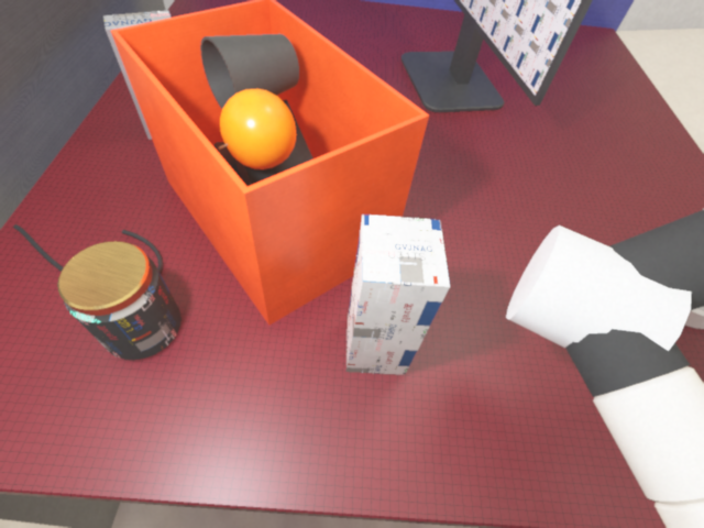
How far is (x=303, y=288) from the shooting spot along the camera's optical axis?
1.564 ft

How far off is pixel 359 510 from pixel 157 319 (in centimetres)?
27.6

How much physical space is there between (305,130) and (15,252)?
418 mm

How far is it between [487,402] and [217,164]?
37.7 cm

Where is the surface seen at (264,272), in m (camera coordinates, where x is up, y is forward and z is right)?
(-0.008, 0.402, -0.088)

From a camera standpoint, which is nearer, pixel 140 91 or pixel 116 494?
pixel 116 494

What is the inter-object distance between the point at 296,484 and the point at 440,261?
0.850 ft

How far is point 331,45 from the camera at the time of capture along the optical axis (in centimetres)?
45.8

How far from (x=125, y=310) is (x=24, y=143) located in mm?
519

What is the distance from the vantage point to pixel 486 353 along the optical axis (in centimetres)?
48.9

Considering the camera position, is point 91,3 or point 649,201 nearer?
point 649,201

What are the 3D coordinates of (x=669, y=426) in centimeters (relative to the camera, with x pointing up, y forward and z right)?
(-10.7, 26.5, 21.0)

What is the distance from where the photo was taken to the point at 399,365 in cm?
44.2

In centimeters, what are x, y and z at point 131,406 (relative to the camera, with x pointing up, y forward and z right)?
(-14.9, 42.1, -23.1)

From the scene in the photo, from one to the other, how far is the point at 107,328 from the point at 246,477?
0.646ft

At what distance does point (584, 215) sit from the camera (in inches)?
25.43

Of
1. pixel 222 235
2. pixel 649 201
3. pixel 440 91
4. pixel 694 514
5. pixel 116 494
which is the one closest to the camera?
pixel 694 514

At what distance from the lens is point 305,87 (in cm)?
54.4

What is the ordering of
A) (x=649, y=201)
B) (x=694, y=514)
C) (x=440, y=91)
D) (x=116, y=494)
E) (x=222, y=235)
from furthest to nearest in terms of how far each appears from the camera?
(x=440, y=91) → (x=649, y=201) → (x=222, y=235) → (x=116, y=494) → (x=694, y=514)

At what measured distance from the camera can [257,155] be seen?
423mm

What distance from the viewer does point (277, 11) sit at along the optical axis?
1.683 feet

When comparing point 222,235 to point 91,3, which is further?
point 91,3

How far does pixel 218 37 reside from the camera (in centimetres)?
44.0
